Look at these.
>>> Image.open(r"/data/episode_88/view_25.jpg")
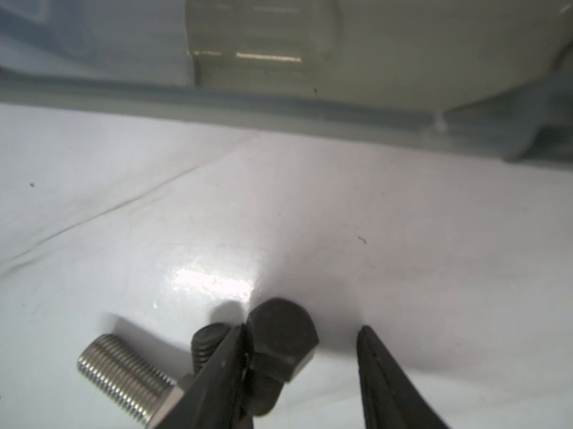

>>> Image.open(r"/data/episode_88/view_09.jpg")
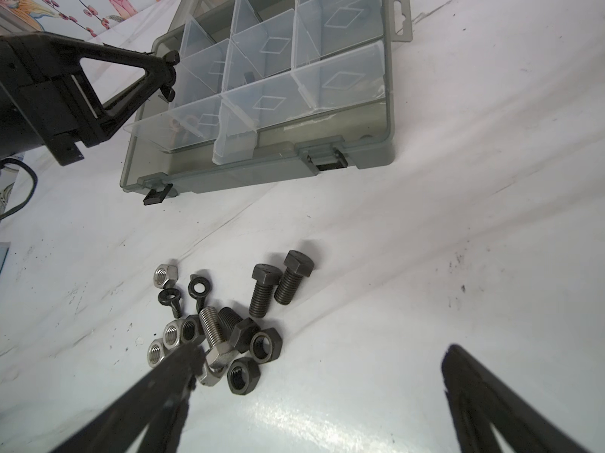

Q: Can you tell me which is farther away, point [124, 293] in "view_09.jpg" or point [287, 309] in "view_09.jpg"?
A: point [124, 293] in "view_09.jpg"
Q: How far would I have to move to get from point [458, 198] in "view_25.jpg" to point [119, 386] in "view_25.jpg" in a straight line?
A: roughly 5.8 in
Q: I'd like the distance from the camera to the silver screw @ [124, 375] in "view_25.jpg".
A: 4.2 in or so.
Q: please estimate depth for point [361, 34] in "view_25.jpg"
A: Roughly 2.8 in from the viewpoint.
